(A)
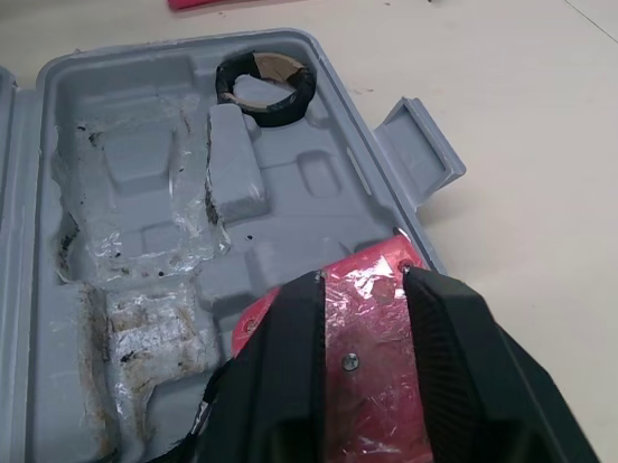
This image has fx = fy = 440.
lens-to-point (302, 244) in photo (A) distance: 16.1 cm
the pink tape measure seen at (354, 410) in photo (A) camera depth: 10.2 cm
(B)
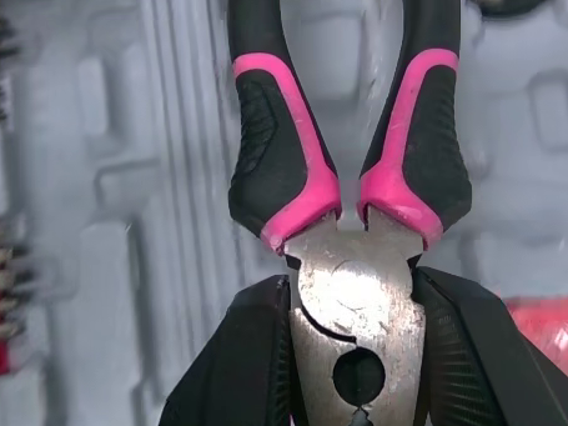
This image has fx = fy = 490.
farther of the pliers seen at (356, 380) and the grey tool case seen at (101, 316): The grey tool case
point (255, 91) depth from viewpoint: 9.8 cm
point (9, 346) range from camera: 15.3 cm
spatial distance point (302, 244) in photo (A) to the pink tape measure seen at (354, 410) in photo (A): 7.1 cm
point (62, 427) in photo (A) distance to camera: 11.4 cm
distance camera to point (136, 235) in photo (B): 15.3 cm
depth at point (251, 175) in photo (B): 9.3 cm
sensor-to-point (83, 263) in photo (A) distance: 15.5 cm
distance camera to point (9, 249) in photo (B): 15.8 cm
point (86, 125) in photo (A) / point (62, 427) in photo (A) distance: 13.5 cm
